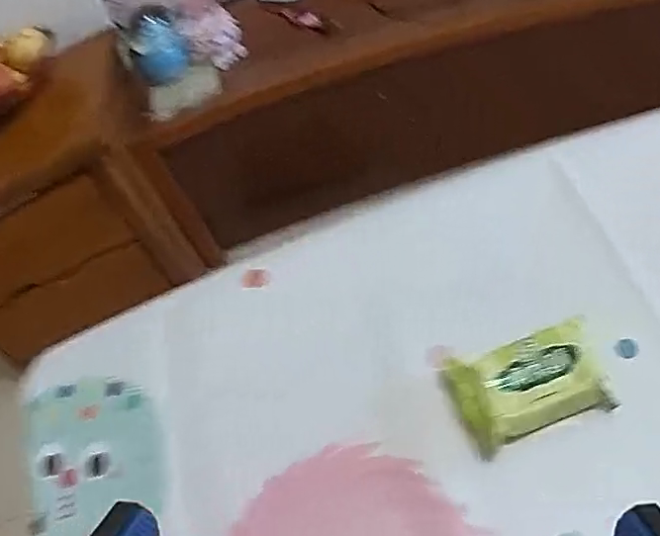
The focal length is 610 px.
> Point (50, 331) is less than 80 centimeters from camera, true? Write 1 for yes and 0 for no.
0
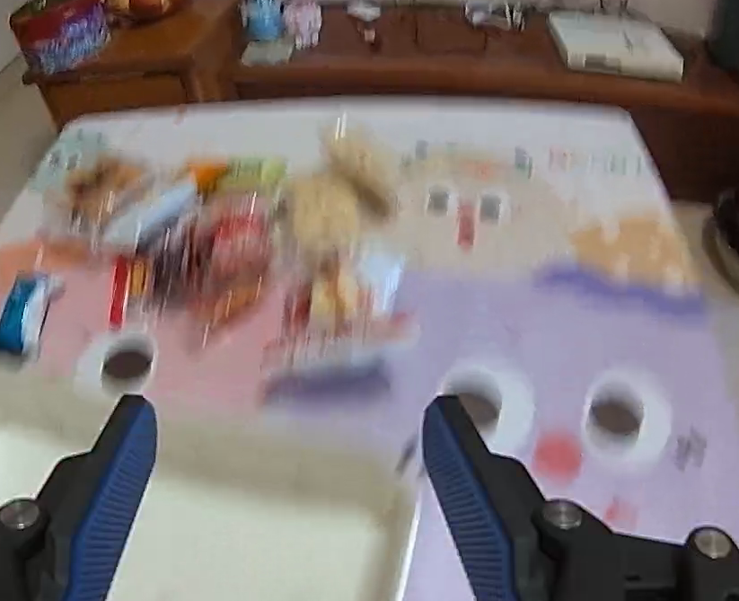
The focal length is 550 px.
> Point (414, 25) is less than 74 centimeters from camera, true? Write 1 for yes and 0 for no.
0
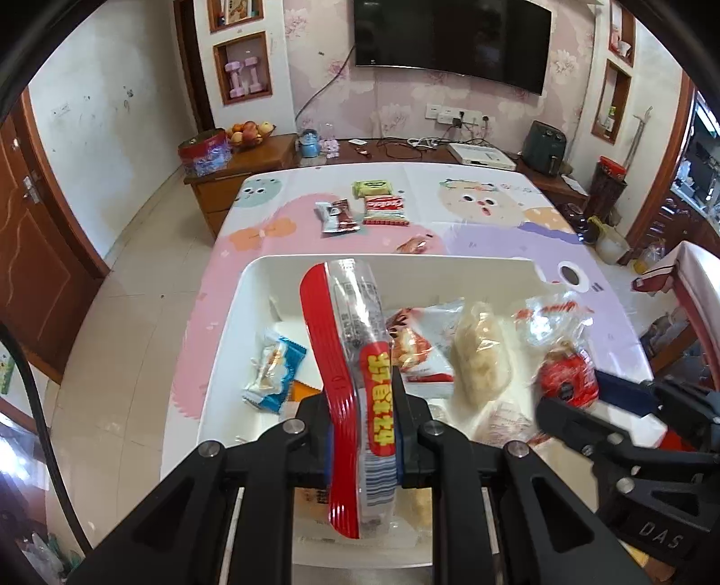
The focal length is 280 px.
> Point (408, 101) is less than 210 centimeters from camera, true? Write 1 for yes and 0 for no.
1
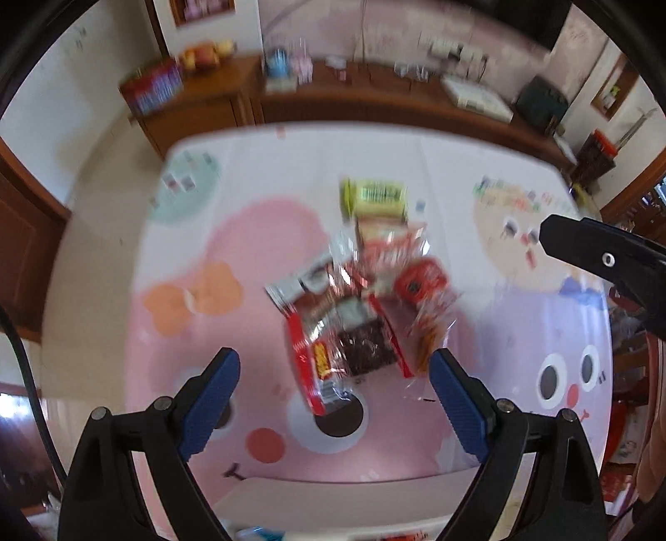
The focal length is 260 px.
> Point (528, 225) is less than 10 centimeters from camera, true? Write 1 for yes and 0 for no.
0
